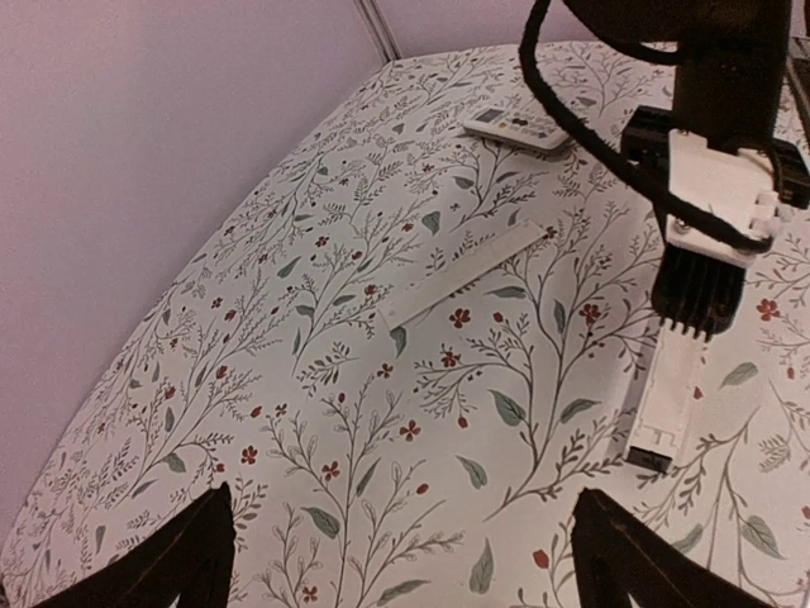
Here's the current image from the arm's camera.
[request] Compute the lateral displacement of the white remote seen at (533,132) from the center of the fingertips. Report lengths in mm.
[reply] Right by 130 millimeters
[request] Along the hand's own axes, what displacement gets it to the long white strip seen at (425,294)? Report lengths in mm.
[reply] Right by 18 millimeters, down by 59 millimeters, forward by 252 millimeters
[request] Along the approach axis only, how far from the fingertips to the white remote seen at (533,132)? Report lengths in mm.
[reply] 371 millimeters
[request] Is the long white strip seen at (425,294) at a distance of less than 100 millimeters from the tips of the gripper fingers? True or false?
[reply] False
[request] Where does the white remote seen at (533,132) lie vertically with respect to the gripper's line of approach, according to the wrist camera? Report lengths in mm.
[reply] Up by 66 millimeters
